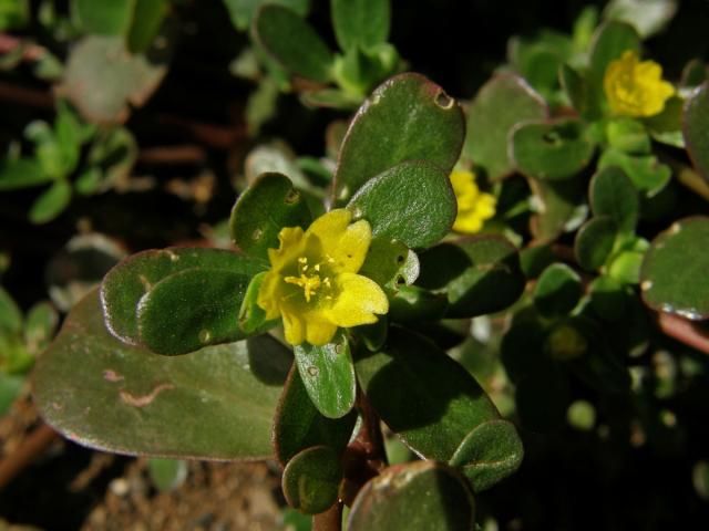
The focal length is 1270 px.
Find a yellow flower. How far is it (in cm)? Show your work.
Pixel: (321, 280)
Edge pixels: (296, 344), (348, 210)
Size in the image = sqrt((348 - 296)**2 + (344 - 210)**2) = 144 px
True size ~ 1.2 cm
Distance from the camera = focal length * true size / size in the image = 1270 * 1.2 / 144 = 10.6 cm
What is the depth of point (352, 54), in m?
0.142
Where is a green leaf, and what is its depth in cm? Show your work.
Pixel: (154, 393)
Edge pixels: (34, 373), (271, 415)
Size in the image = sqrt((271 - 34)**2 + (415 - 373)**2) = 241 px
True size ~ 2.3 cm
Distance from the camera = focal length * true size / size in the image = 1270 * 2.3 / 241 = 12.1 cm
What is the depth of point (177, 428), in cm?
12.0
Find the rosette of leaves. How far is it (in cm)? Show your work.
Pixel: (305, 379)
Edge pixels: (52, 423), (517, 270)
Size in the image = sqrt((517 - 52)**2 + (423 - 270)**2) = 490 px
True size ~ 4.4 cm
Distance from the camera = focal length * true size / size in the image = 1270 * 4.4 / 490 = 11.4 cm
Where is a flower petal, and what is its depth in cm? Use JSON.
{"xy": [357, 301], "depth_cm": 10.8}
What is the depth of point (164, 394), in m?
0.122
